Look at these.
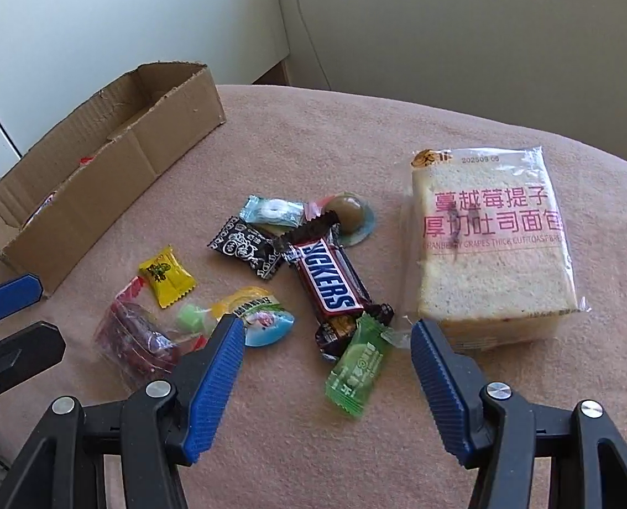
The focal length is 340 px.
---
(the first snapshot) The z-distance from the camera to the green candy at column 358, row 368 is 15 centimetres.
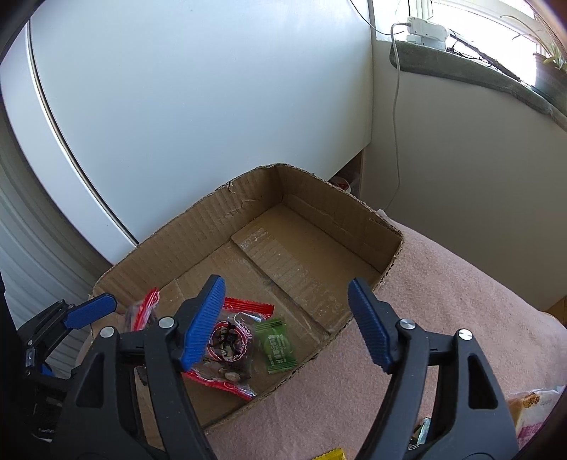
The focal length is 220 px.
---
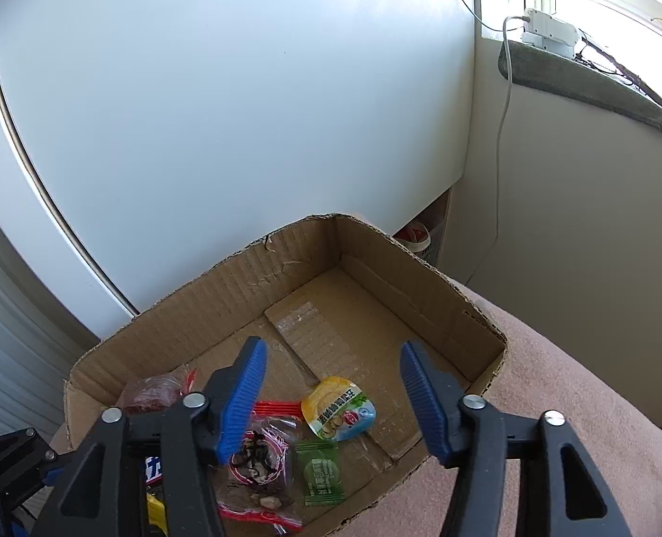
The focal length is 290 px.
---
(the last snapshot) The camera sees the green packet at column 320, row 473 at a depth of 14 centimetres.
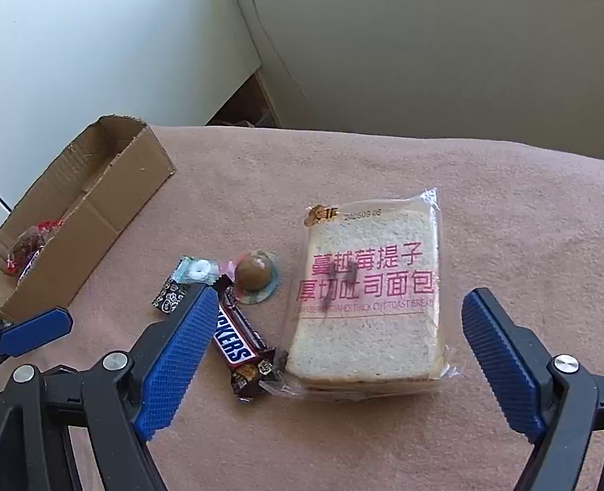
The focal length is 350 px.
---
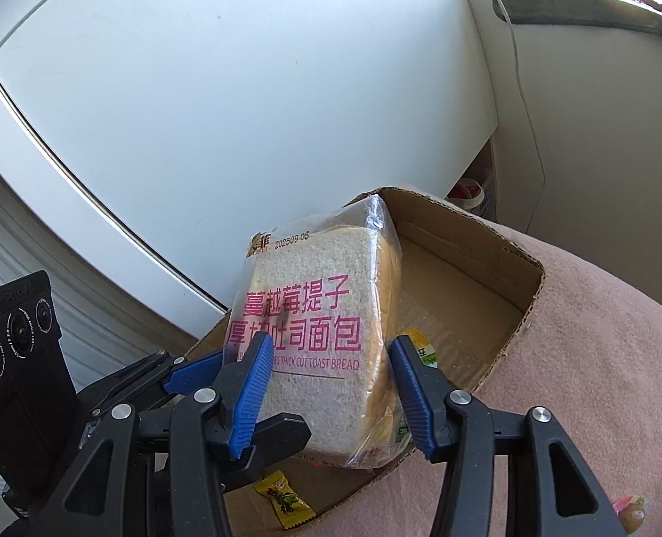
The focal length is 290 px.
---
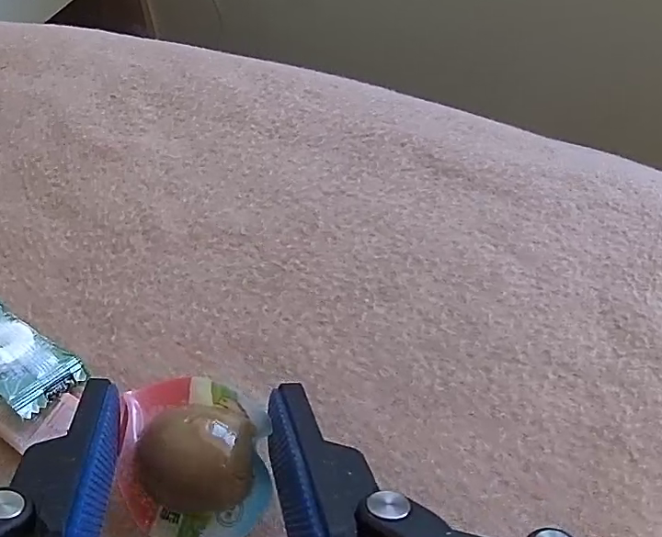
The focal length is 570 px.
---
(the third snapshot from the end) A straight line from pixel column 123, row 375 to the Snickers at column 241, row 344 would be 14 centimetres long.
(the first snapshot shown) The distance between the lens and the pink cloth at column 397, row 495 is 12 centimetres.
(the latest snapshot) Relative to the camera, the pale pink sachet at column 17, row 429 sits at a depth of 13 centimetres.
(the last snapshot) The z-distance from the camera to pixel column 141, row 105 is 21 centimetres.
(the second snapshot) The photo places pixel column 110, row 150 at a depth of 15 centimetres.
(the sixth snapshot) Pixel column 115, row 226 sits 18 centimetres from the camera.
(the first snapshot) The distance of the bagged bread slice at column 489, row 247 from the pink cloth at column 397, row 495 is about 12 centimetres.
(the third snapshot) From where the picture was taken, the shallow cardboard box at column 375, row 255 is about 21 centimetres away.
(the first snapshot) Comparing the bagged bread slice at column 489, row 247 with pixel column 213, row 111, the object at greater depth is pixel column 213, row 111.
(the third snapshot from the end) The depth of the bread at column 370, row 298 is 18 centimetres.
